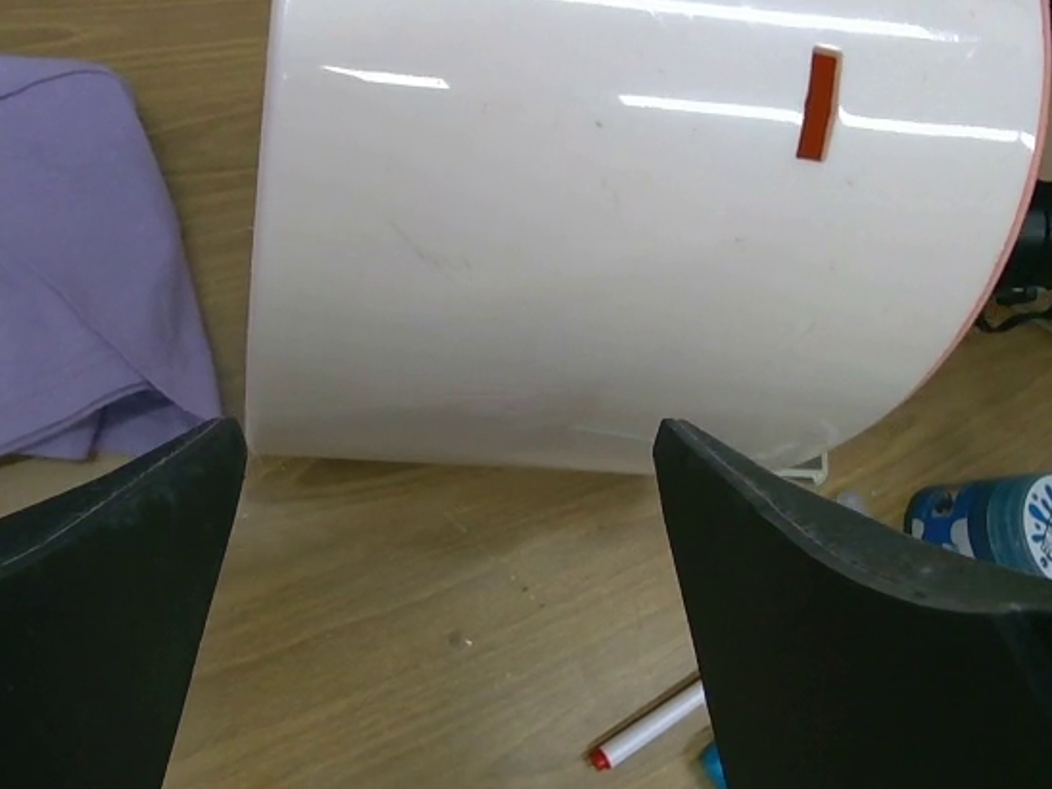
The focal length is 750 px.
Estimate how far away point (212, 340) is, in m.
0.34
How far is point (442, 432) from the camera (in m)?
0.20
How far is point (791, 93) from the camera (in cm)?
15.0
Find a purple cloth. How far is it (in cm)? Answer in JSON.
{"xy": [33, 319], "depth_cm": 28.7}
